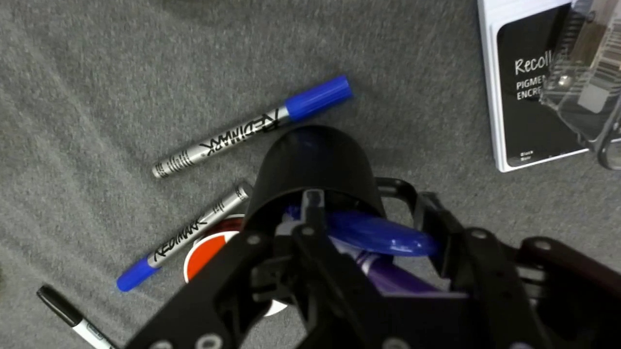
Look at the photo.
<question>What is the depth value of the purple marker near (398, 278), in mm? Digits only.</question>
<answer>147</answer>
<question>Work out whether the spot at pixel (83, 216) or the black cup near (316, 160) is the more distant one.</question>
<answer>spot at pixel (83, 216)</answer>
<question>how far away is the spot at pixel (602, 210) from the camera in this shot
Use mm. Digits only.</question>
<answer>289</answer>
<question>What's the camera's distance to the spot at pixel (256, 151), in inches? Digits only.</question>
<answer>10.7</answer>
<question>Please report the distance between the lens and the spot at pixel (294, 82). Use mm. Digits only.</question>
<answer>246</answer>
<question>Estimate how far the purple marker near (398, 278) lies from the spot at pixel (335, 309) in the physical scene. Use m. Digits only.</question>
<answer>0.069</answer>
